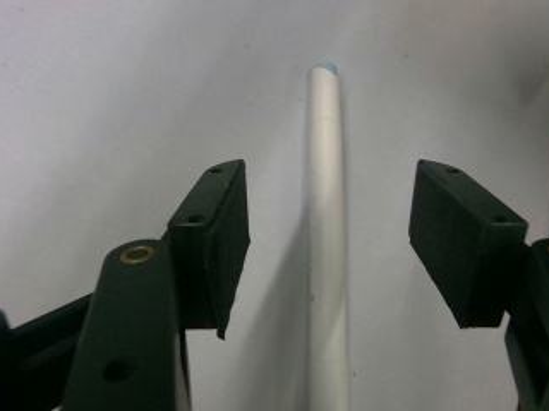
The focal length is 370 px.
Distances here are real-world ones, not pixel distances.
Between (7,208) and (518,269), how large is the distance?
0.525ft

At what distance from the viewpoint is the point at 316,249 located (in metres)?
0.14

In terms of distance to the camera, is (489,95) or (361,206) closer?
(361,206)

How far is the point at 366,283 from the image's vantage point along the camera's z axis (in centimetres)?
14.1

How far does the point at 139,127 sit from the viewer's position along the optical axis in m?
0.15

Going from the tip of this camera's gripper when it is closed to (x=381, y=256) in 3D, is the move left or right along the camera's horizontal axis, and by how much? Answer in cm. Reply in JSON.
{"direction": "right", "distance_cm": 2.3}

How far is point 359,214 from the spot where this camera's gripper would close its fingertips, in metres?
0.04

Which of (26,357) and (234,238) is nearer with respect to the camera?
(26,357)

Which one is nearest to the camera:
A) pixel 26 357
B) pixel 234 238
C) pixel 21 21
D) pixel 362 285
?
pixel 26 357

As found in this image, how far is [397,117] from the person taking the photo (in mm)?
163

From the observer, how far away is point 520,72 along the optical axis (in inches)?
6.96

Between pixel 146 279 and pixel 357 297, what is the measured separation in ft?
0.30

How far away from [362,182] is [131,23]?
122 millimetres

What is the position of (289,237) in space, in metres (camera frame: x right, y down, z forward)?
(0.006, 0.012, 0.144)

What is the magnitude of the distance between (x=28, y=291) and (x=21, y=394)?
0.257 ft

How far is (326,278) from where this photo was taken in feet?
0.42

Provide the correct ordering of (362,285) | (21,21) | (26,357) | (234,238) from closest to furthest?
1. (26,357)
2. (234,238)
3. (362,285)
4. (21,21)

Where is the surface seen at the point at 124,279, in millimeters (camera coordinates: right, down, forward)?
(-26, 13, 68)

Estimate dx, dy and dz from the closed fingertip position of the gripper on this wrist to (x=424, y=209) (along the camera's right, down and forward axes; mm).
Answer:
(21, -1, -14)

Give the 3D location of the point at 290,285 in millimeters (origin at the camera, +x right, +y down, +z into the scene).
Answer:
(6, 30, 139)

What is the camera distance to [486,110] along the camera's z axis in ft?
0.55

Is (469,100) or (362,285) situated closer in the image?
(362,285)

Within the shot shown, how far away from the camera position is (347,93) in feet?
0.54

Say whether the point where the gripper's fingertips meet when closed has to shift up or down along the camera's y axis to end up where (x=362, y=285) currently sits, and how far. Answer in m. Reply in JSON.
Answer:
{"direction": "down", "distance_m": 0.029}

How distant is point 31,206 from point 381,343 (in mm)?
137

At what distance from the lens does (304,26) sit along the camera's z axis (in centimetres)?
17.4

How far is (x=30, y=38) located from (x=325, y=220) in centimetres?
14.2
